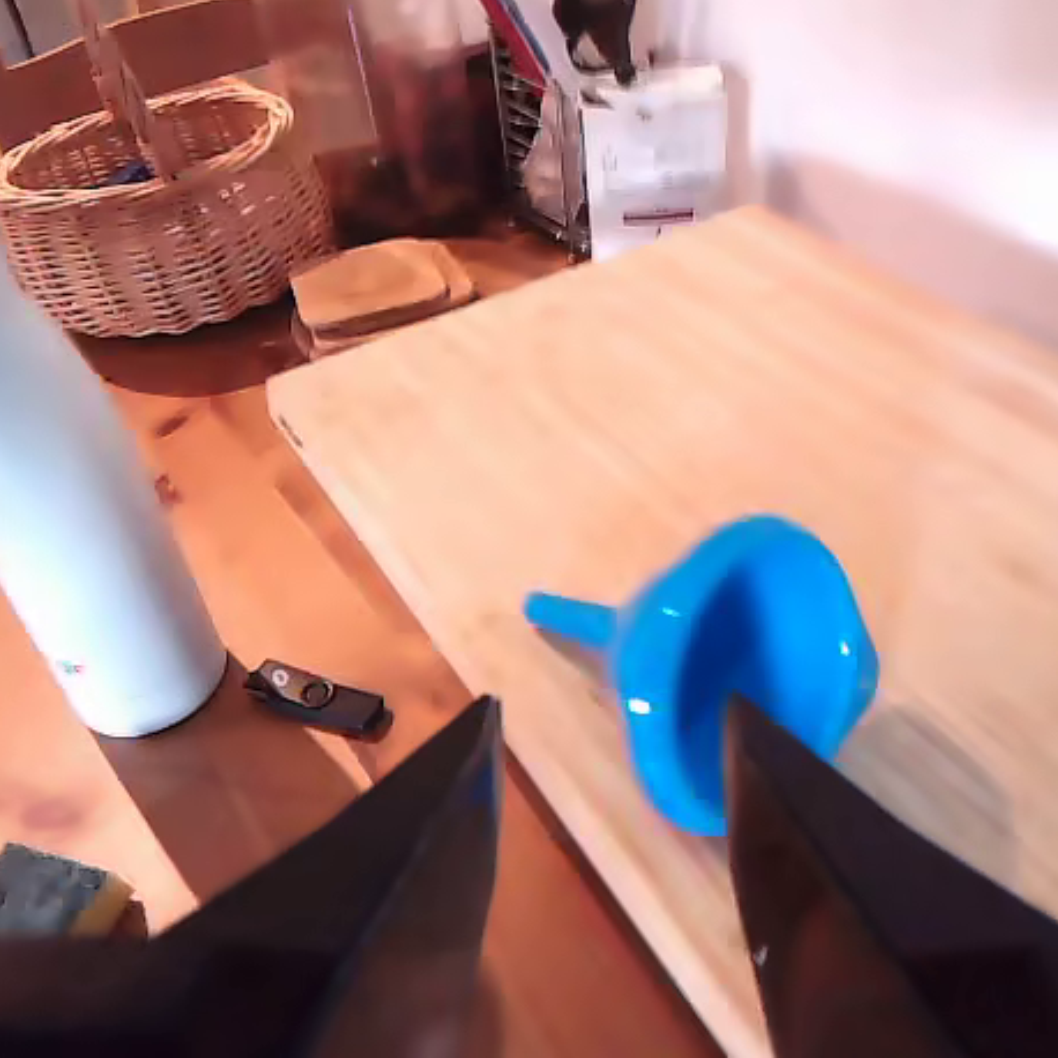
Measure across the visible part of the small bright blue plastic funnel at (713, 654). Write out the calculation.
Actual size: about 7.0 cm
Edge pixels: (627, 714), (840, 568)
Size in pixels = sqrt((840 - 627)^2 + (714 - 568)^2) = 258 px
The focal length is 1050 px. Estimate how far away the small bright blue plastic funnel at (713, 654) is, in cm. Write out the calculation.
Distance = focal length * actual size / size in pixels = 1050 * 7.0 / 258 = 28.5 cm
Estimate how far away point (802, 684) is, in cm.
28.1
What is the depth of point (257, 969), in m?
0.062
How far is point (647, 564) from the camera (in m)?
0.363
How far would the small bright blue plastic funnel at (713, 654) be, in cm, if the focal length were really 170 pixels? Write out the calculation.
Distance = focal length * actual size / size in pixels = 170 * 7.0 / 258 = 4.6 cm
